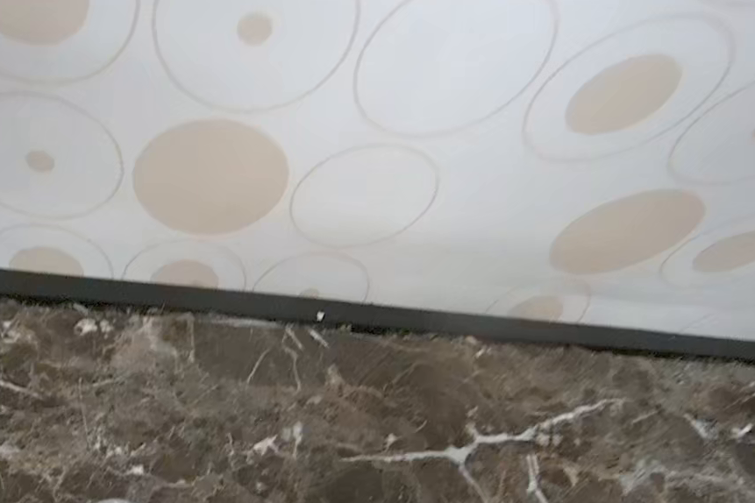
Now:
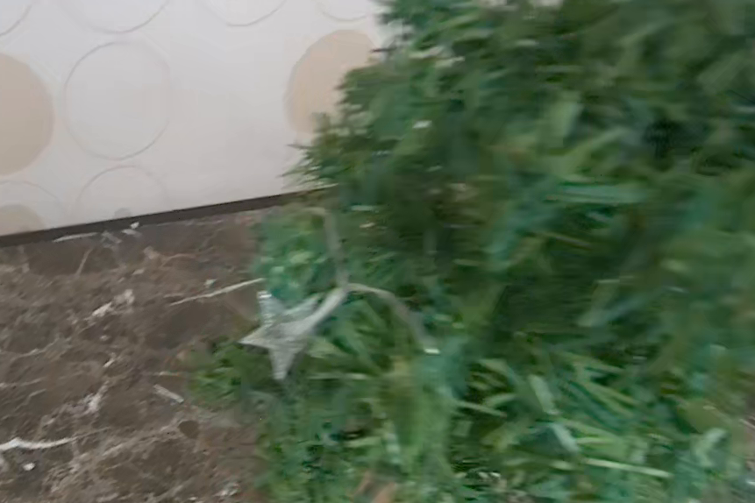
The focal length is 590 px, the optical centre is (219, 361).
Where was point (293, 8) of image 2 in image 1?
[634, 158]
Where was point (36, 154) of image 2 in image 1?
[242, 224]
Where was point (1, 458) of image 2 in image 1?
out of view
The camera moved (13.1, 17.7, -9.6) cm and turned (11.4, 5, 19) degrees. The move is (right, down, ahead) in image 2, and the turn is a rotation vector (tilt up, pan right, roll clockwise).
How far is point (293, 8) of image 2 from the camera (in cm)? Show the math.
Same point in image 1: (634, 158)
Lens distortion: small, but non-square pixels can throw off triangulation
Estimated depth ≈ 53.4 cm
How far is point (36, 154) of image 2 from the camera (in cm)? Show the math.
Same point in image 1: (242, 224)
Lens distortion: small, but non-square pixels can throw off triangulation
Estimated depth ≈ 54.7 cm
